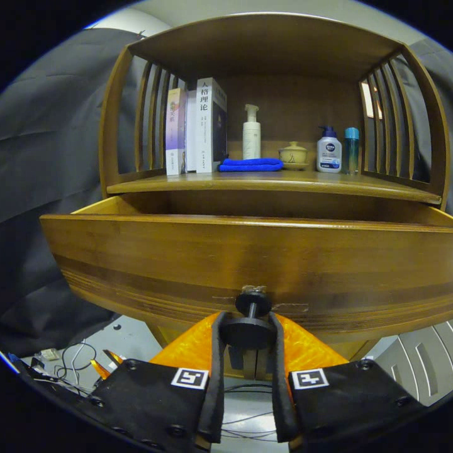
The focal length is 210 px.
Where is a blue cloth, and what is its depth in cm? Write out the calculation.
Pixel: (250, 165)
Edge pixels: (219, 165), (283, 164)
Size in pixels = √((283 − 219)² + (165 − 164)²) = 64 px
True size ≈ 13.4 cm
Depth = focal length × true size ÷ size in pixels = 210 × 13.4 ÷ 64 = 44.0 cm
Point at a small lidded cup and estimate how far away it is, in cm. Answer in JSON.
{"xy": [293, 155], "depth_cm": 45.3}
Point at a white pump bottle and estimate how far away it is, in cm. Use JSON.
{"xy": [251, 132], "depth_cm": 43.2}
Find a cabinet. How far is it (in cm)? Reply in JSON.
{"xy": [273, 182], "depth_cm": 24.5}
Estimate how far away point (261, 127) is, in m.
0.51
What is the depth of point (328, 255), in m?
0.14
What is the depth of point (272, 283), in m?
0.15
